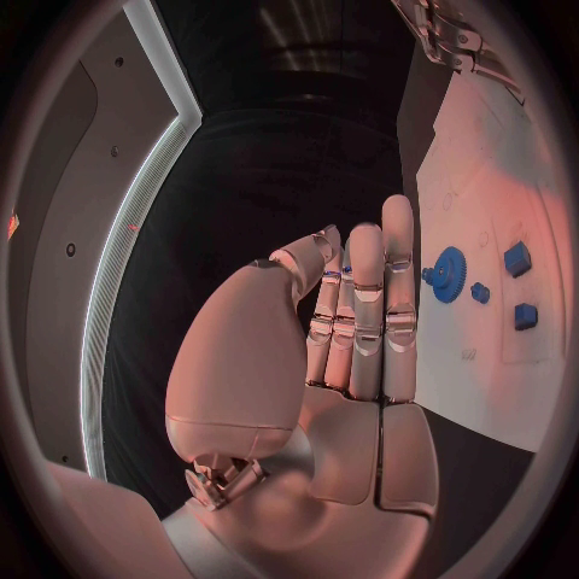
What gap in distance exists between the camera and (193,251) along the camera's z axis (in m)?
0.856

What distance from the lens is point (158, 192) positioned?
108.9 cm

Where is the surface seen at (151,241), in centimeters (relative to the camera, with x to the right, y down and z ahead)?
(-105.9, -29.4, 95.6)

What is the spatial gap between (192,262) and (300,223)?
632mm

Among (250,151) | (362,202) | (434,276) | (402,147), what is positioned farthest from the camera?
(250,151)

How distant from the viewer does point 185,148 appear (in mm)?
1156

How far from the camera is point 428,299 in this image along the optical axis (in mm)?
211

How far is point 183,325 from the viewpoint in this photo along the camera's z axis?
2.548 feet

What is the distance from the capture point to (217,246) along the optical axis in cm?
83.1

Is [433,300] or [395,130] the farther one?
[395,130]

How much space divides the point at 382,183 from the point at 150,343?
1.573 metres

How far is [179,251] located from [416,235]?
1.137m

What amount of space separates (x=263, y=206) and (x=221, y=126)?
3.183 ft

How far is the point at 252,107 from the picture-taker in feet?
3.530

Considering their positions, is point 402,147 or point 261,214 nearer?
point 402,147

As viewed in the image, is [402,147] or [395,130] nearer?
[402,147]

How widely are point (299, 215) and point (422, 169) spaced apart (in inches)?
23.65

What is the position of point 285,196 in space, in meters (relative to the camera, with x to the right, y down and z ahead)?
(-0.036, -0.403, 0.826)

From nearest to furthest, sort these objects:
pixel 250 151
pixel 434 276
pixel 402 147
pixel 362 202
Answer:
pixel 434 276 → pixel 402 147 → pixel 362 202 → pixel 250 151

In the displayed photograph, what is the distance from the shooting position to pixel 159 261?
0.895 m

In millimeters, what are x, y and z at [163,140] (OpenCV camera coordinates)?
(-1269, -1187, 1068)

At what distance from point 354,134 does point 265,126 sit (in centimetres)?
63.4

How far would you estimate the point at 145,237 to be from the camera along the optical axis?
984 millimetres
